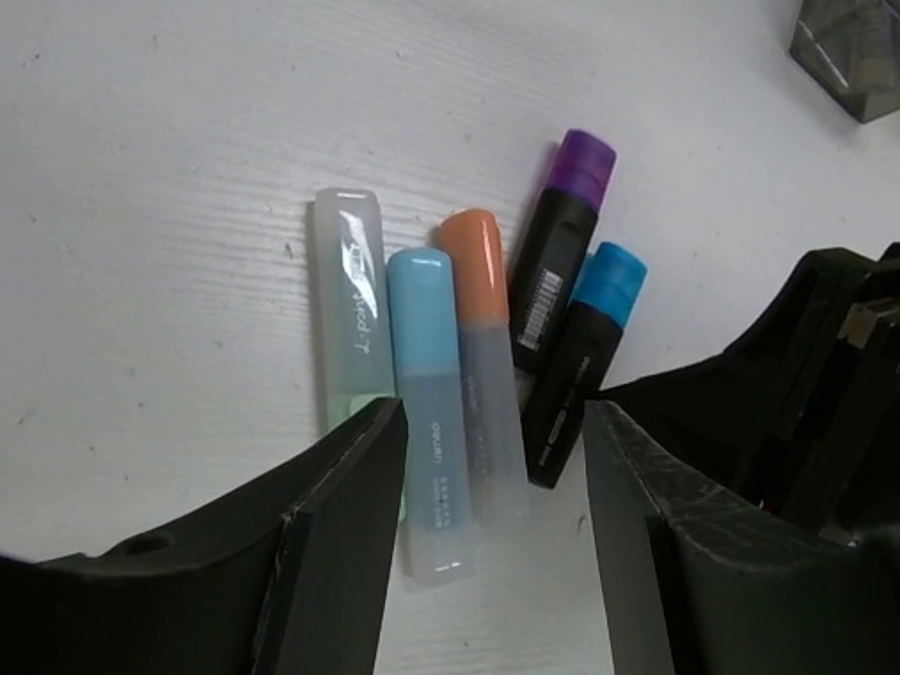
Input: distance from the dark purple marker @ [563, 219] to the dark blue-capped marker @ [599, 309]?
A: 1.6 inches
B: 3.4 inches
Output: A: 1.6 inches
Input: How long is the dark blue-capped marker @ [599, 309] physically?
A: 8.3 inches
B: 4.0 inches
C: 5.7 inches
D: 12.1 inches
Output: B: 4.0 inches
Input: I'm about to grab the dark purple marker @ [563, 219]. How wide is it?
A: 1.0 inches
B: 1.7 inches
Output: A: 1.0 inches
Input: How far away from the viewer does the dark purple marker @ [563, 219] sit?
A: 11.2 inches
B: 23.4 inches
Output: A: 11.2 inches
